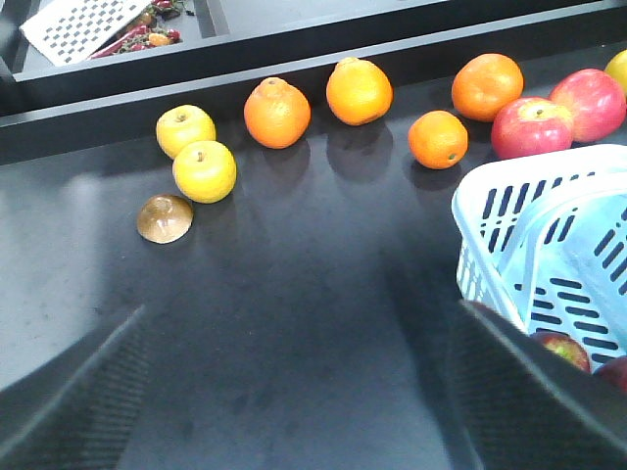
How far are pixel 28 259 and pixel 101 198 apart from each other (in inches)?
4.73

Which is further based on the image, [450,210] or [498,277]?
[450,210]

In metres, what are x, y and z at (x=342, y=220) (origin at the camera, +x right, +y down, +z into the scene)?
(0.050, 0.007, 0.624)

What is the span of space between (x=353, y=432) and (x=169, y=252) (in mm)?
306

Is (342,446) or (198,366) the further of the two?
(198,366)

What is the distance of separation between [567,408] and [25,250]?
685mm

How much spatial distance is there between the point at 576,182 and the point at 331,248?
316 millimetres

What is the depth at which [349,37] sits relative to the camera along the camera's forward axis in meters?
0.822

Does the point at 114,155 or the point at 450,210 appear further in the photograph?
the point at 114,155

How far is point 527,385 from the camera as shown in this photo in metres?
0.085

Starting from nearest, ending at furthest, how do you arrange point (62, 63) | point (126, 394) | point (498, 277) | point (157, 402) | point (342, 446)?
point (126, 394) → point (498, 277) → point (342, 446) → point (157, 402) → point (62, 63)

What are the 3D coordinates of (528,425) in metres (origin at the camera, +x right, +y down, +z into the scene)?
(0.039, 0.037, 0.085)

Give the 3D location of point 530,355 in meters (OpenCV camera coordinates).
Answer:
(0.042, 0.026, 0.090)

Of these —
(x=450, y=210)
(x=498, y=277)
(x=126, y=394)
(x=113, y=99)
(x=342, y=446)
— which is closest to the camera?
(x=126, y=394)

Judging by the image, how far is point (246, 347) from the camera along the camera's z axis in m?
0.524

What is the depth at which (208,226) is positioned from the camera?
2.077 feet

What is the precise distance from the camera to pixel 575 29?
775 mm

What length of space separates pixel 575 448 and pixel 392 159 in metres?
0.630

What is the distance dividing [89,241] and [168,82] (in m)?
0.315

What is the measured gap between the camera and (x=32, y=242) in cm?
63.9

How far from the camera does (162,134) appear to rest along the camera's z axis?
67.1 cm

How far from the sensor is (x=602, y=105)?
0.608 metres

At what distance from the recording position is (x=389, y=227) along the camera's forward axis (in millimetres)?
613
